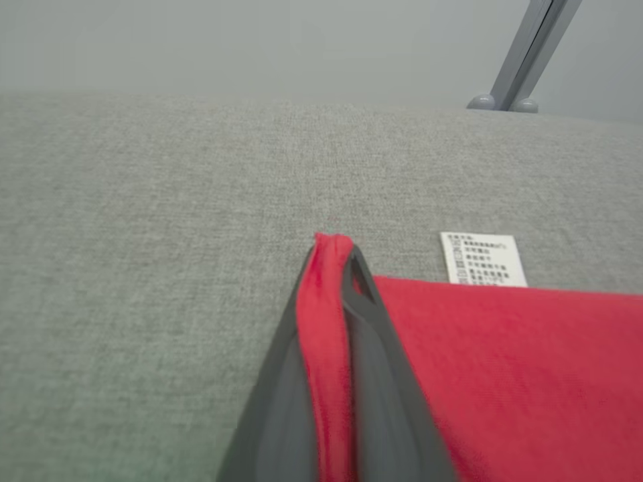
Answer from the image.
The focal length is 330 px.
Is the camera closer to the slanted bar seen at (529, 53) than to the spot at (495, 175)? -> no
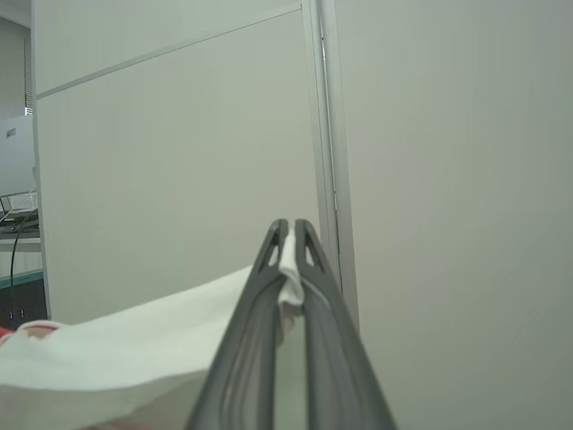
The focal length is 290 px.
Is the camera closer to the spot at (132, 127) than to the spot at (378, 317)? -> no
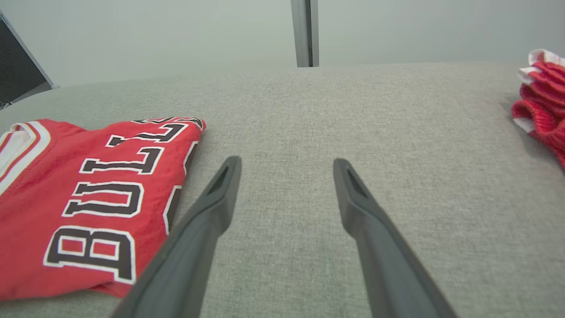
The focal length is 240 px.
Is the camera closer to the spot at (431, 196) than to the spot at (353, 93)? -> yes
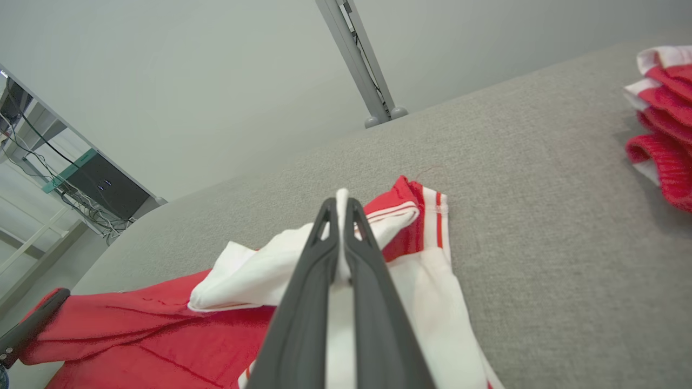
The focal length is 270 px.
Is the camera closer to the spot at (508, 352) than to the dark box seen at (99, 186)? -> yes
